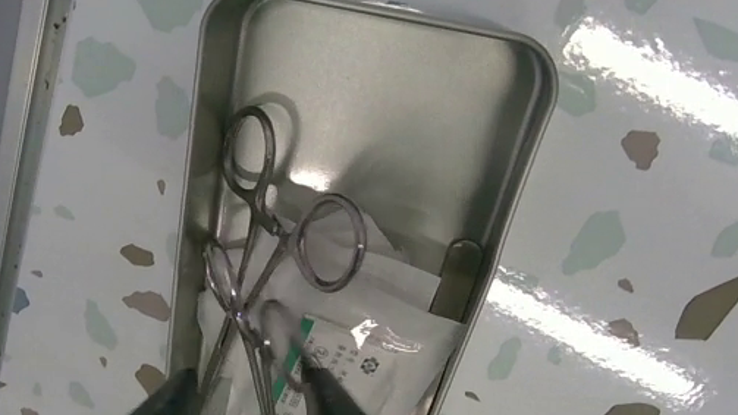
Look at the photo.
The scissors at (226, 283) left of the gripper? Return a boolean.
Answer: true
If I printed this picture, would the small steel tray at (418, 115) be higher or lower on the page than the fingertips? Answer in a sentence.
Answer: In the picture, the small steel tray at (418, 115) appears higher than the fingertips.
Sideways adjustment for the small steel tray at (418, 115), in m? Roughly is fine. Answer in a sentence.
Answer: Centering the tool tip on the small steel tray at (418, 115) calls for a sideways translation of 0.05m to the right.
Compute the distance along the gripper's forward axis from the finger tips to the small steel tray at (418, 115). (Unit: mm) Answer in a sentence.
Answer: Measured along the approach axis, the fingertips are short of the small steel tray at (418, 115) by 61mm.
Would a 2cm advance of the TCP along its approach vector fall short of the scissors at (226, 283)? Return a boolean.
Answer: true
